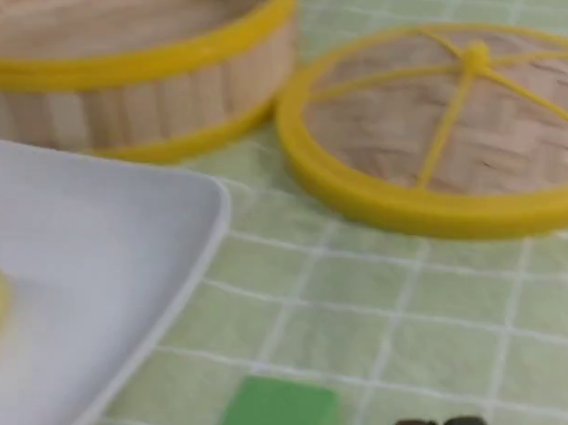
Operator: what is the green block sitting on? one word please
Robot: tablecloth
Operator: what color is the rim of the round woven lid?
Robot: the rim is yellow.
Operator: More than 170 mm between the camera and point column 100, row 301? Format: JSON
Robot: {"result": true}
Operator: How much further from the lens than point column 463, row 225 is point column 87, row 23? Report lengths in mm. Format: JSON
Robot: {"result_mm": 182}
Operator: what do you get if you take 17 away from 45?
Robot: 28
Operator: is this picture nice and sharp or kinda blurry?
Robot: it's kinda blurry and soft all over.
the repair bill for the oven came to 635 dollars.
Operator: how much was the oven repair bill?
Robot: 635 dollars
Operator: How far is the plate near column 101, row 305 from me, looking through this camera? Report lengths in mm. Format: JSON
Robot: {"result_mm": 376}
